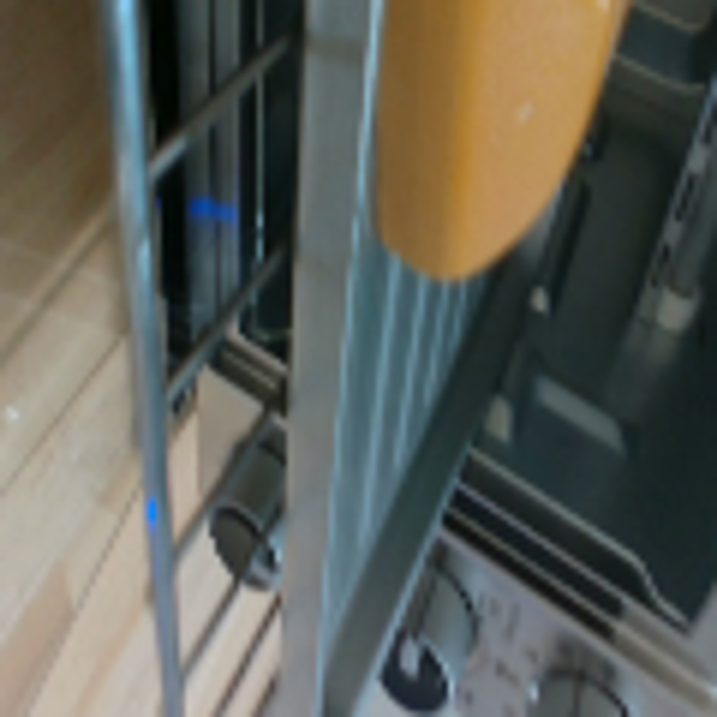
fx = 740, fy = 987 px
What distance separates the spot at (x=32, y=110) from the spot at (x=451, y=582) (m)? 0.175 m
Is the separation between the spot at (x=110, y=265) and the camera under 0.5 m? yes
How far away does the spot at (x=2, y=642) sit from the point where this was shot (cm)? 24.3 cm
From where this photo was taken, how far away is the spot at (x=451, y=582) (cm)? 26.3 cm
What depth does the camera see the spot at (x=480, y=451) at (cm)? 26.4 cm
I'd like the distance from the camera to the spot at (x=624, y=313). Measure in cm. 30.7 cm
